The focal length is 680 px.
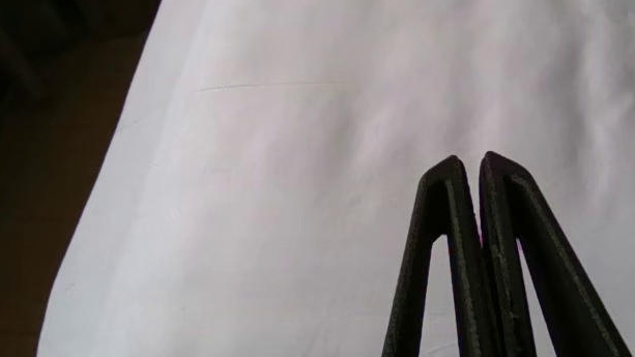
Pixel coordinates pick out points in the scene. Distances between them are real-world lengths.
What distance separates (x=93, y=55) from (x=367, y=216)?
4.206ft

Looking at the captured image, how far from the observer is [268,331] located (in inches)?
11.18

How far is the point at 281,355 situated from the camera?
278mm

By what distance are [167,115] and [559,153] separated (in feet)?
0.672

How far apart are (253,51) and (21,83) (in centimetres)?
103.9

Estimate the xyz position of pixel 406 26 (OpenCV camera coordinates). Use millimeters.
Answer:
(54, -91, 408)

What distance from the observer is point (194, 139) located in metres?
0.355

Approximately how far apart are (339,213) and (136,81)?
0.478ft

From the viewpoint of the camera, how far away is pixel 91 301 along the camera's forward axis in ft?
0.986

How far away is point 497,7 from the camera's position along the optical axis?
16.35 inches

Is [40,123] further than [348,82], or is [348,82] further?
[40,123]

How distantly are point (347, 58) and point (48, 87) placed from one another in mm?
1169

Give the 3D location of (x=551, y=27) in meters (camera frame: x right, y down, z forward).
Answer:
(0.143, -0.092, 0.400)

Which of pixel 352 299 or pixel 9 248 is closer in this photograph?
pixel 352 299

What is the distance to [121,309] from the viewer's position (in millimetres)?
296

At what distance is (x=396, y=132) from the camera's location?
1.152 ft

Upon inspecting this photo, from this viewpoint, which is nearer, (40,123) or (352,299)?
(352,299)

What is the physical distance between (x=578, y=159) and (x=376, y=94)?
0.114m

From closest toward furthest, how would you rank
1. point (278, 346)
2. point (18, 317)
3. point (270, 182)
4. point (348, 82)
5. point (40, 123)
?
point (278, 346), point (270, 182), point (348, 82), point (18, 317), point (40, 123)

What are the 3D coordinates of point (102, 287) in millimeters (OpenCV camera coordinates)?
(-91, 47, 303)

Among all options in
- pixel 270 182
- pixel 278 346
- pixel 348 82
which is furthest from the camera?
pixel 348 82

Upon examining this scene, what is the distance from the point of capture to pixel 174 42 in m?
0.409

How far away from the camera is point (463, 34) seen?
40.0cm
